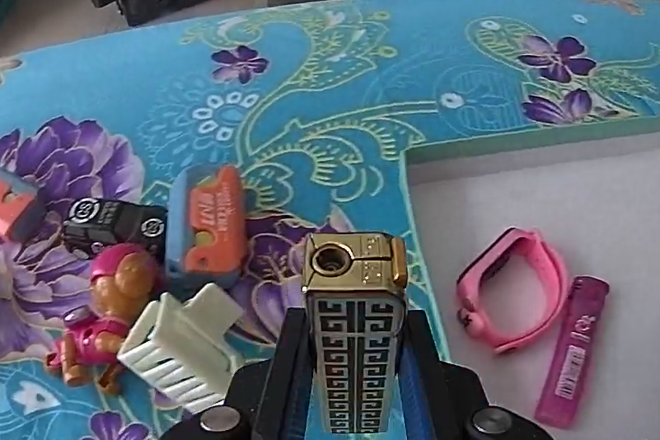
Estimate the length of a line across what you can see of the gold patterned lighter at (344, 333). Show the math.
Real span ~ 1.8 cm
Opposite edges: (312, 333), (400, 333)
Apparent span = 400 - 312 = 88 px
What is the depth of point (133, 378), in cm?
22.0
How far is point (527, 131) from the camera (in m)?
0.282
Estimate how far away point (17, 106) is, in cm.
35.2
